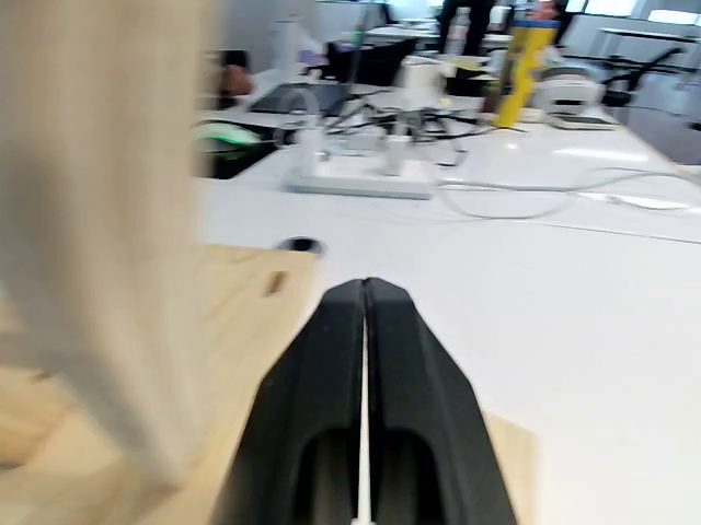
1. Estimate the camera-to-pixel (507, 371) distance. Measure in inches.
10.0 in
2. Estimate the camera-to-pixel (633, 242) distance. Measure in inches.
15.8 in
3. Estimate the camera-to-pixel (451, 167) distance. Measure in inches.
22.9 in
